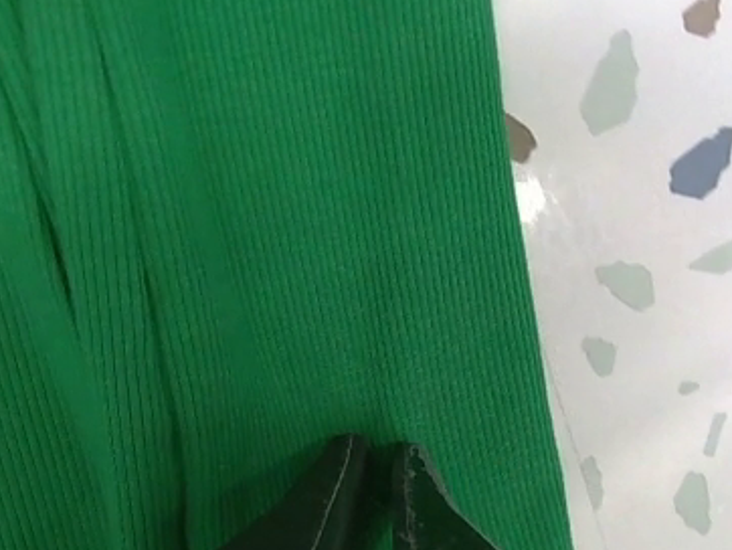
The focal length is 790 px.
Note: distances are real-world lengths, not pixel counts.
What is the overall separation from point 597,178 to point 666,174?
0.055ft

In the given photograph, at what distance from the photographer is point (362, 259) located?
0.454 ft

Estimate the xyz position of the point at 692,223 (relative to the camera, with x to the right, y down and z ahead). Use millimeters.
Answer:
(71, -11, 167)

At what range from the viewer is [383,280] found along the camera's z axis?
13.9cm

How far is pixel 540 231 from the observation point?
0.515ft

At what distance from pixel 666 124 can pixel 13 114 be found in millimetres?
122

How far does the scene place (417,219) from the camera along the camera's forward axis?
14.0cm

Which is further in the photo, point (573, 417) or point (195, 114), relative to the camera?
point (573, 417)

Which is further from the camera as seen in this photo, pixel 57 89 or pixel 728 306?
pixel 728 306

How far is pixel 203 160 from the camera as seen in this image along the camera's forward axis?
0.432 feet

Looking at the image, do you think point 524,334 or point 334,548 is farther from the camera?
point 524,334

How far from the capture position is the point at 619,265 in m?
0.163

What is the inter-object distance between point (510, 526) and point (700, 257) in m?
0.072

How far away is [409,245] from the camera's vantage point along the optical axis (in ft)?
0.459

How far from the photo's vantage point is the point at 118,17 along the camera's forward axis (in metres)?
0.125

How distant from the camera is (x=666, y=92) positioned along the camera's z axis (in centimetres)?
16.1

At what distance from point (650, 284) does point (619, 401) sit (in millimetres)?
26

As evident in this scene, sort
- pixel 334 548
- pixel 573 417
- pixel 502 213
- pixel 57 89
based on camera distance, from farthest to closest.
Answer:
pixel 573 417
pixel 502 213
pixel 57 89
pixel 334 548

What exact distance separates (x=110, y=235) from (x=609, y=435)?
11.0 cm

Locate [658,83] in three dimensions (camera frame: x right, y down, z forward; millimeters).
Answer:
(60, -39, 160)

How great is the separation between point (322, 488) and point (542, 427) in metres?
0.057

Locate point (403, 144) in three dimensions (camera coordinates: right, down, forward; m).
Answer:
(0.007, -0.022, 0.138)

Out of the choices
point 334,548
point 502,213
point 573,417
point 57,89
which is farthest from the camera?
point 573,417
